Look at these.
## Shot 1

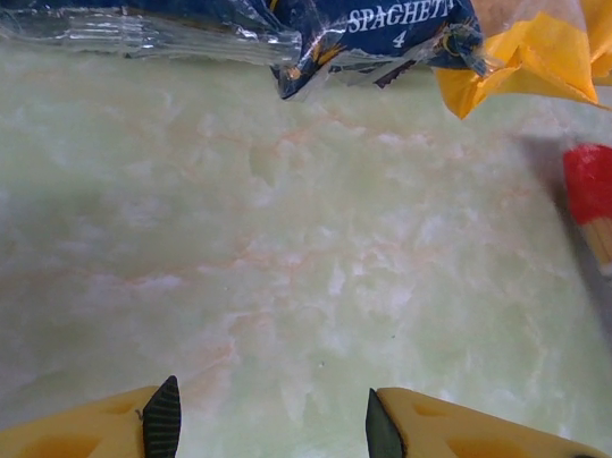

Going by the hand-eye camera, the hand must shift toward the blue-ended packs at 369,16 up.
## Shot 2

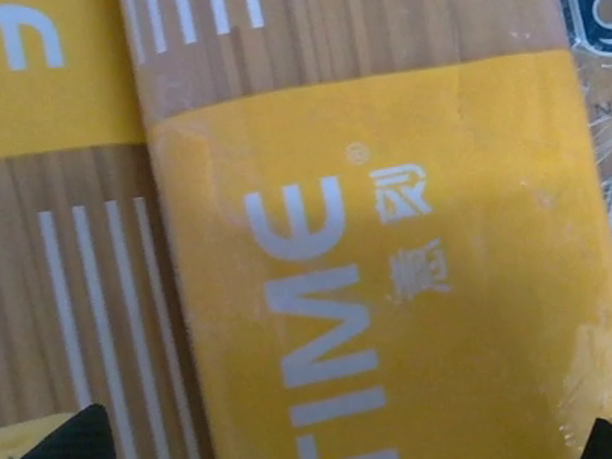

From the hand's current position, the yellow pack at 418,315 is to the right.
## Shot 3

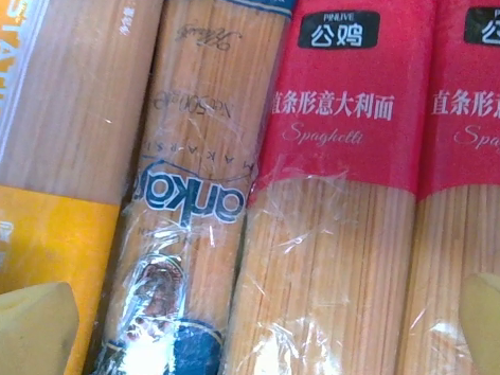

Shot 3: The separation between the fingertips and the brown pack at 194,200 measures one hundred seven millimetres.
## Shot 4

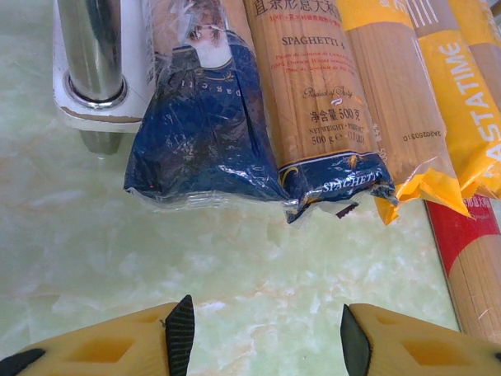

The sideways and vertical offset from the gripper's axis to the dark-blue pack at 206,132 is thirty millimetres left and twenty-five millimetres up.
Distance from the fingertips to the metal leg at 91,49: one hundred thirty millimetres.
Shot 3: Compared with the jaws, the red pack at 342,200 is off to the right.
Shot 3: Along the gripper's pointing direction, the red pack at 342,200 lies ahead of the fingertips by eighty-three millimetres.
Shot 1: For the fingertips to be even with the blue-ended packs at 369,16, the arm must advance seventy-four millimetres.
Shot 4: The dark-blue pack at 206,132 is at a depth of one hundred fifty-two millimetres.
